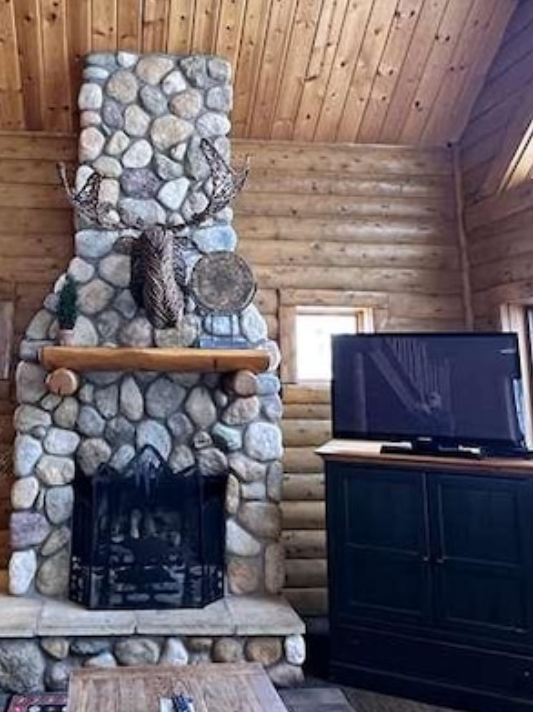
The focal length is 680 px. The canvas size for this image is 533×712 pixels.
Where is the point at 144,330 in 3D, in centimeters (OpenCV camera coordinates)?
(-75, -17, 407)

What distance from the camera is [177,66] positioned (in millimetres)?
4329

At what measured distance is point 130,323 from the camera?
4104 millimetres

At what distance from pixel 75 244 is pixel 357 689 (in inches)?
117

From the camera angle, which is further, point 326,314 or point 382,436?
point 326,314

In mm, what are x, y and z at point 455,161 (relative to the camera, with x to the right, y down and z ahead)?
(1399, -1498, 5252)

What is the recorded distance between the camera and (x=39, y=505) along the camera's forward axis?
3.96 metres

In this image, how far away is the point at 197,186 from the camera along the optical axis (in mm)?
4329

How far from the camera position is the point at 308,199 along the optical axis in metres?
5.01

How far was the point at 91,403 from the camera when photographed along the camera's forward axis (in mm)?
4085

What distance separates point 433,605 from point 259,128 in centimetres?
320

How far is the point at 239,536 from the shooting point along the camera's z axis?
4.18 metres

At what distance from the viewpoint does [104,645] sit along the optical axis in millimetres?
3684

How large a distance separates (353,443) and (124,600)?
164 centimetres

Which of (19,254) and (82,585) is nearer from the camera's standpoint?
(82,585)

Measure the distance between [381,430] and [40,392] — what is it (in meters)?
1.99

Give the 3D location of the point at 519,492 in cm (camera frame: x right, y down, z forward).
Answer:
(119, 63, 369)

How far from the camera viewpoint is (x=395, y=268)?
513 centimetres

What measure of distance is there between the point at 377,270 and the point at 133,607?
2.80m

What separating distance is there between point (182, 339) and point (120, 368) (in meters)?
0.42
